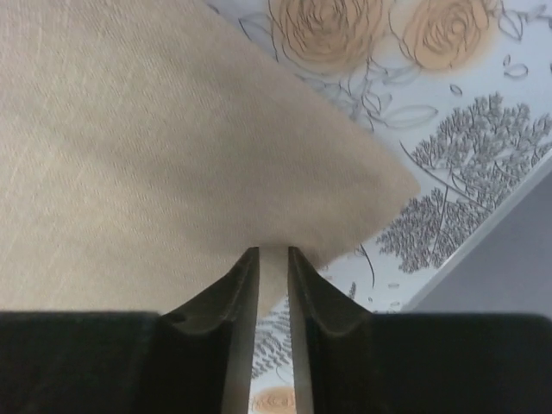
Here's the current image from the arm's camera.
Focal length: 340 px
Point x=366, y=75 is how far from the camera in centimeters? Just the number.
12.0
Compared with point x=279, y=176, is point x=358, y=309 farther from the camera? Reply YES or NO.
NO
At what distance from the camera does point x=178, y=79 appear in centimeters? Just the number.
11.6
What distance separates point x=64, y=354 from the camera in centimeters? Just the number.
3.2
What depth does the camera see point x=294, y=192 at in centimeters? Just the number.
14.5
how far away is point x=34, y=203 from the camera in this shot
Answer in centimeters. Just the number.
13.6
